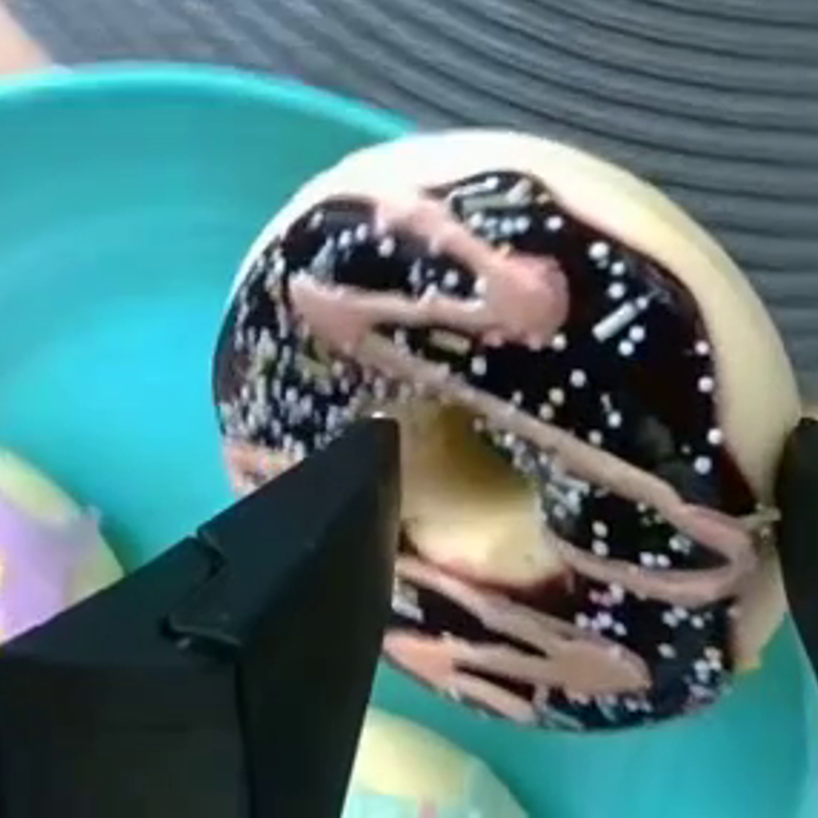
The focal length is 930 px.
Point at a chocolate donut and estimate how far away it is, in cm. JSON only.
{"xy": [487, 293], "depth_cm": 9.4}
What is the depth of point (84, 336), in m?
0.158
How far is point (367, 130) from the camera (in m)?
0.145
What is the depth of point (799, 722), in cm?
14.3
